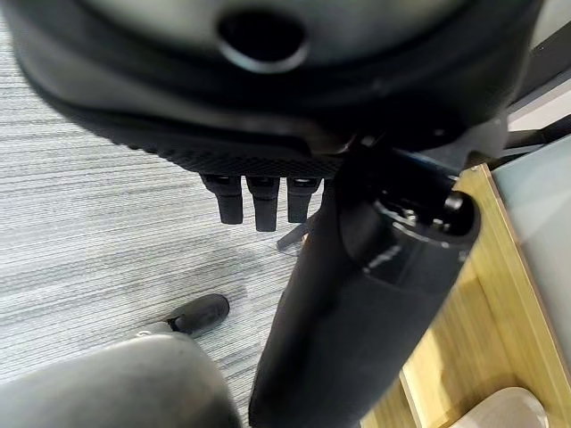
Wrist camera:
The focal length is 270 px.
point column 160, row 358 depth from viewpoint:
8.7 cm
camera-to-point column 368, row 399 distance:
7.6 cm
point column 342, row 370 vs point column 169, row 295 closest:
point column 342, row 370
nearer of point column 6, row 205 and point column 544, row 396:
point column 544, row 396
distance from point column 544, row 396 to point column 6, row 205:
90.8 cm
